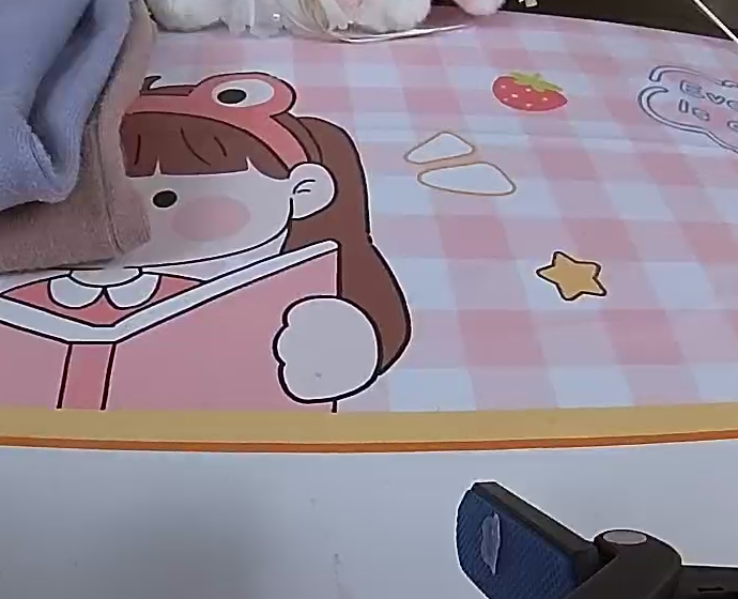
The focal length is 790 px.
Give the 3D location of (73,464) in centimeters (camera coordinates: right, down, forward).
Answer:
(-7.8, 4.5, 19.9)

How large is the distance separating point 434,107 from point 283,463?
20.2cm

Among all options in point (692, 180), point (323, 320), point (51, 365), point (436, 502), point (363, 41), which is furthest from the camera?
point (363, 41)

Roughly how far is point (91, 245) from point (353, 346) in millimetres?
91

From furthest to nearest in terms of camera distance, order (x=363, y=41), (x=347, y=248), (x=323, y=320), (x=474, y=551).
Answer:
(x=363, y=41) > (x=347, y=248) > (x=323, y=320) > (x=474, y=551)

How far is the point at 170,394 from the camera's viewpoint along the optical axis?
0.22 meters

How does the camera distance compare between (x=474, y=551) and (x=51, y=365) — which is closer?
(x=474, y=551)

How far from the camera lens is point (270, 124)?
0.33 meters

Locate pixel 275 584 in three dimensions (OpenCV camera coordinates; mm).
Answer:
(-20, 68, 181)

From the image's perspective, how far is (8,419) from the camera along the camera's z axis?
20.8 centimetres

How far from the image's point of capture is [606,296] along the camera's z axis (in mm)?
267

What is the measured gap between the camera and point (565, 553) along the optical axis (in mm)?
99

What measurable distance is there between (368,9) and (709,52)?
0.21 meters

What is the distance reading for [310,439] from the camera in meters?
0.21

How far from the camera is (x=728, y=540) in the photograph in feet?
0.65

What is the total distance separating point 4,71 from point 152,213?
0.250ft

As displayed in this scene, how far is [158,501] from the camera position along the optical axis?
7.64 inches

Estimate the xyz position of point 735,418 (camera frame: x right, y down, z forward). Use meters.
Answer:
(0.116, 0.036, 0.230)

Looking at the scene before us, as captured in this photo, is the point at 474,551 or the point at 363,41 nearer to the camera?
the point at 474,551

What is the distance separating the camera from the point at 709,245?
11.56 inches

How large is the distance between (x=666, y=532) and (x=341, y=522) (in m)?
0.09

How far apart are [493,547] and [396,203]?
0.637 feet
